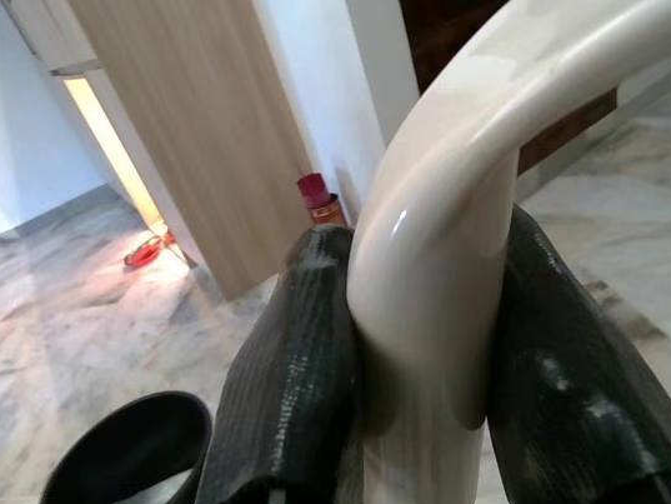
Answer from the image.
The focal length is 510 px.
* **less depth (the spot at pixel (x=632, y=65) vs the spot at pixel (x=105, y=69)):** The spot at pixel (x=632, y=65).
* **less depth (the spot at pixel (x=416, y=479) vs the spot at pixel (x=74, y=449)):** The spot at pixel (x=416, y=479).
* **less depth (the spot at pixel (x=459, y=449) vs the spot at pixel (x=159, y=460)):** The spot at pixel (x=459, y=449).
* **the spot at pixel (x=370, y=279) distance to camera:** 6.1cm.
